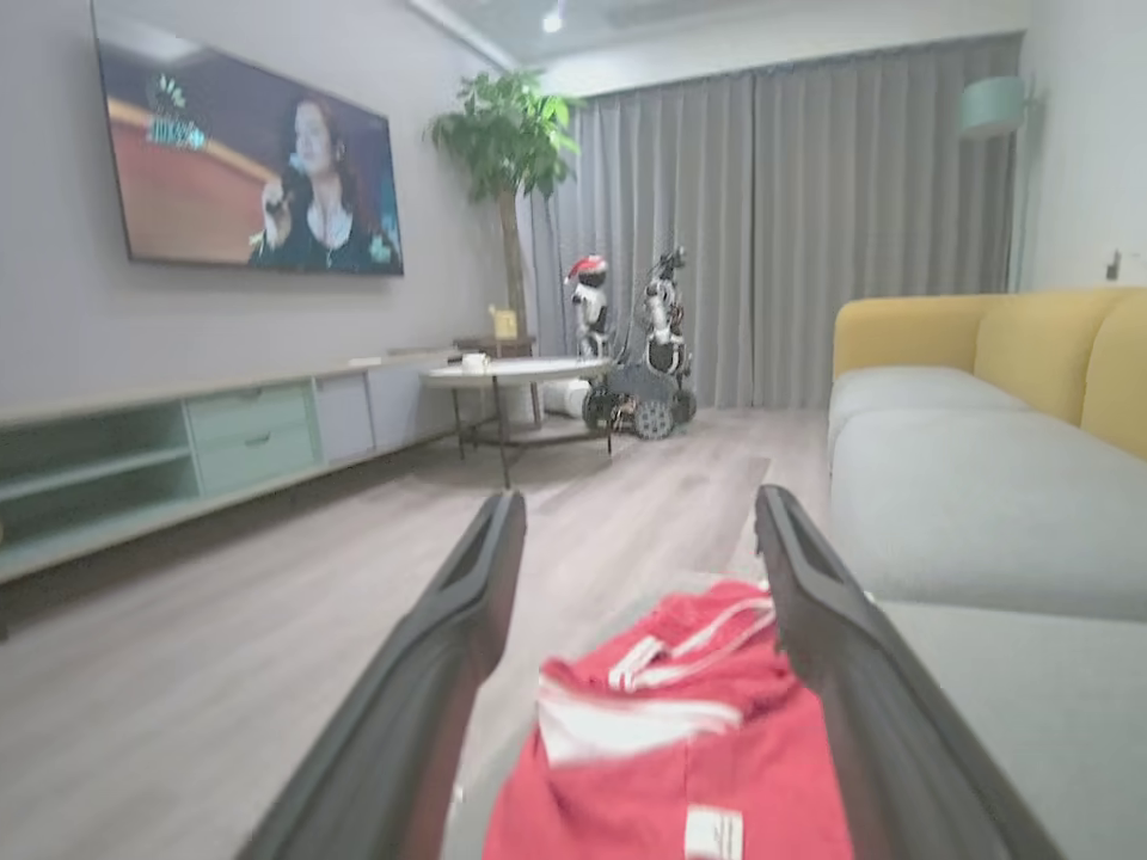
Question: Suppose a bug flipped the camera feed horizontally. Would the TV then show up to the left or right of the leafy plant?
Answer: Right.

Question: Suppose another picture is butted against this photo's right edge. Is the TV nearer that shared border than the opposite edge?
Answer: No.

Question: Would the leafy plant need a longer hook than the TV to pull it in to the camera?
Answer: Yes.

